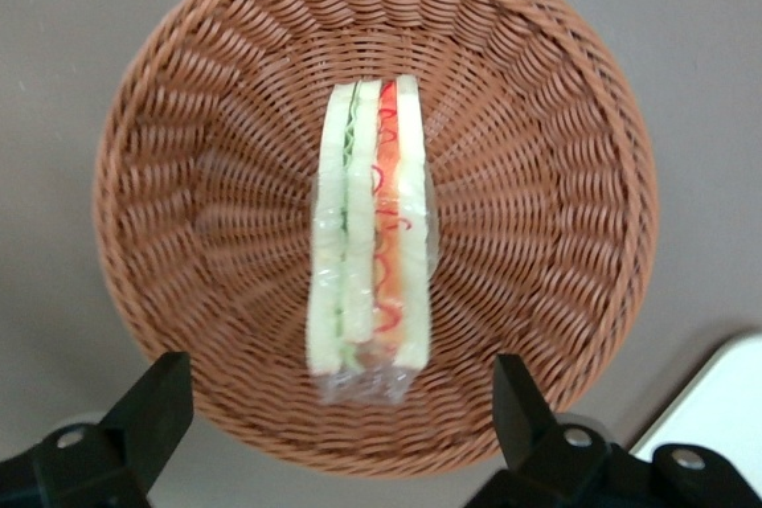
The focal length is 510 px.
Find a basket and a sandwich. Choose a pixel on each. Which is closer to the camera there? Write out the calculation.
Basket: at (211, 138), depth: about 30.4 cm
Sandwich: at (371, 225), depth: about 22.2 cm
Compare the depths: 22.2 < 30.4
Answer: sandwich
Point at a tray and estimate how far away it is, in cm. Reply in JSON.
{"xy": [752, 404], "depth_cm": 33.1}
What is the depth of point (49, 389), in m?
0.356
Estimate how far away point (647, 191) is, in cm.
25.2
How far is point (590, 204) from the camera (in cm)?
27.8
